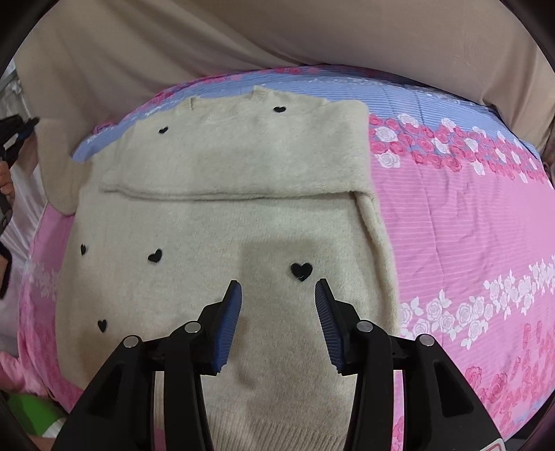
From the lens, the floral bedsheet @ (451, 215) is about 207 millimetres away.
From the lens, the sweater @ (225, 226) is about 231 millimetres away.
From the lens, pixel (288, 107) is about 302 millimetres away.
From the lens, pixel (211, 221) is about 234 millimetres away.
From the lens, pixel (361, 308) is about 178 millimetres away.
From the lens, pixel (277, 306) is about 188 millimetres away.
